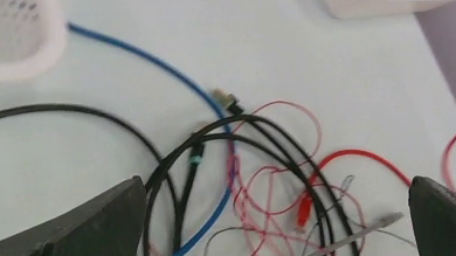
<question>are my fingertips right of the white perforated basket located at (x=11, y=35)?</question>
<answer>Yes.</answer>
<question>With a forward move of 9 cm, do the fingertips end up beyond where they'd be level with the white perforated basket located at (x=11, y=35)?</question>
<answer>No.</answer>
